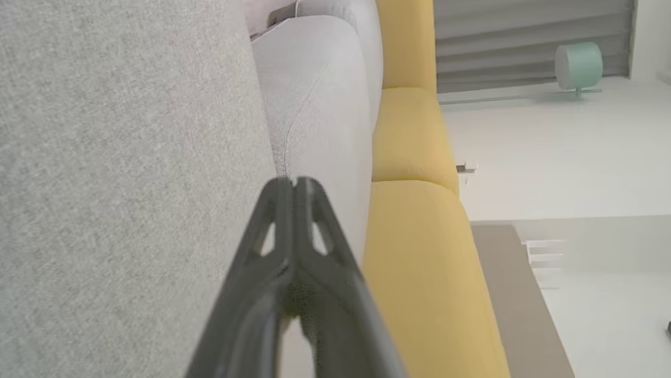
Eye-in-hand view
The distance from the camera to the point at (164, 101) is 21 cm.
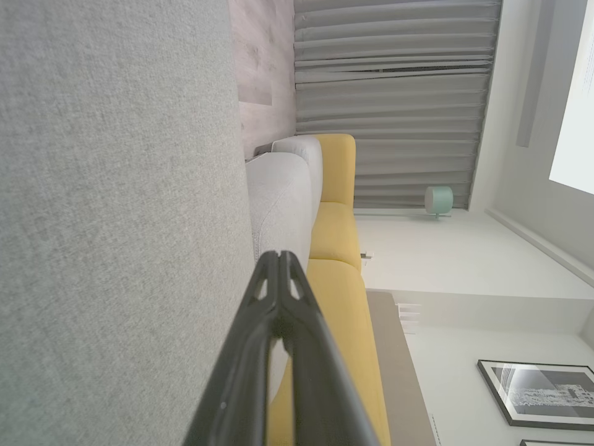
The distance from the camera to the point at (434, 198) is 321 cm.
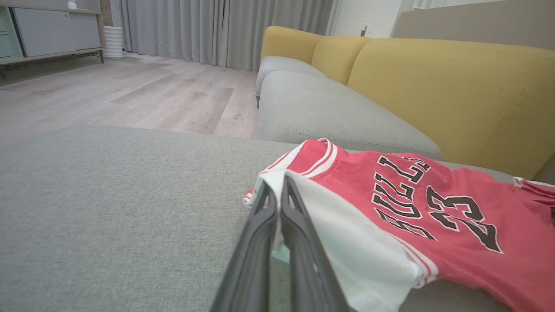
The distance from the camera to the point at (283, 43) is 250 cm.
